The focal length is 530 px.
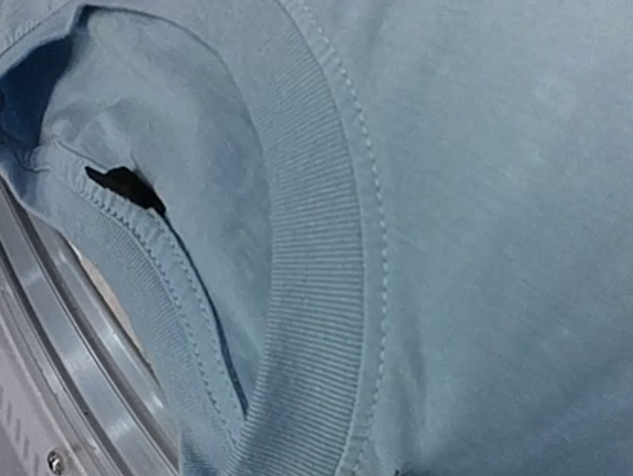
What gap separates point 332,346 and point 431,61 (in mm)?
55

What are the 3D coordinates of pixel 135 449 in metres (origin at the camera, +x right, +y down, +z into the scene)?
(-0.058, 0.064, 0.149)

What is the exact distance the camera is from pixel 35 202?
156 mm

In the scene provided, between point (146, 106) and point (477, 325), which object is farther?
point (146, 106)

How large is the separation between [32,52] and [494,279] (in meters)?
0.164

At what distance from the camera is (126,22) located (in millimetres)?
140

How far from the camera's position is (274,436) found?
4.08 inches

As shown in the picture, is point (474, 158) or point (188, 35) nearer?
point (474, 158)

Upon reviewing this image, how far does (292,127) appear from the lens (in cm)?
10.4

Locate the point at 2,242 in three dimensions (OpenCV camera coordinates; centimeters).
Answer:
(-14.2, 0.1, 20.9)

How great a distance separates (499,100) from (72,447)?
18.7 cm

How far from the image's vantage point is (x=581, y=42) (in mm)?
73

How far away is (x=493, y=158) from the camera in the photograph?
0.082 metres

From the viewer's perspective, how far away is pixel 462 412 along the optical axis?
0.084m

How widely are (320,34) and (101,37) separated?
0.278 feet

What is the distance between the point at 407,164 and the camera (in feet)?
0.297

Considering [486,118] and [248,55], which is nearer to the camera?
[486,118]

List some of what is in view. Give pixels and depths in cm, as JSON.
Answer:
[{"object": "metal table rail", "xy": [49, 403], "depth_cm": 18.6}, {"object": "collar", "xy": [309, 280], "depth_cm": 10.2}, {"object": "shirt", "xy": [583, 204], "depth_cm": 7.4}]
